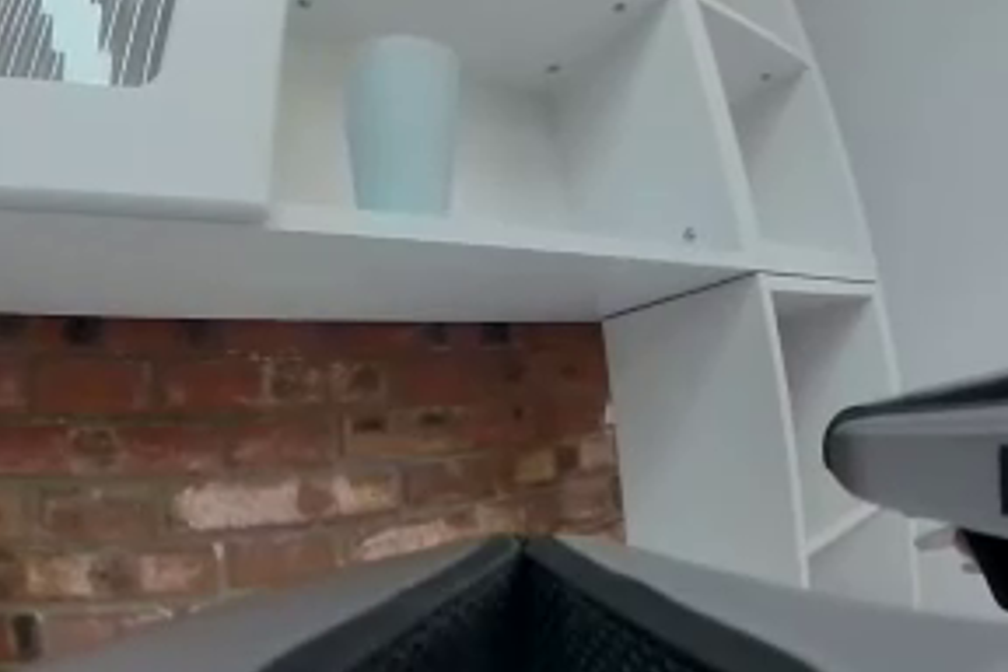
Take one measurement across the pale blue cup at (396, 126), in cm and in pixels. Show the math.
Actual span: about 6.7 cm
Edges: (348, 126), (456, 126)
Span in the image = 456 - 348 = 108 px
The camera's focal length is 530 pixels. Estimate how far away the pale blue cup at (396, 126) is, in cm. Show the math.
Distance from the camera = focal length * actual span / span in the image = 530 * 6.7 / 108 = 32.9 cm
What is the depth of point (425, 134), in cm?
30.9
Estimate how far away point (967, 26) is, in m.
0.707
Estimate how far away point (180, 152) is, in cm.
21.3
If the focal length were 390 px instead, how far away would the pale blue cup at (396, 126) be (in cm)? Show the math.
Distance from the camera = focal length * actual span / span in the image = 390 * 6.7 / 108 = 24.2 cm
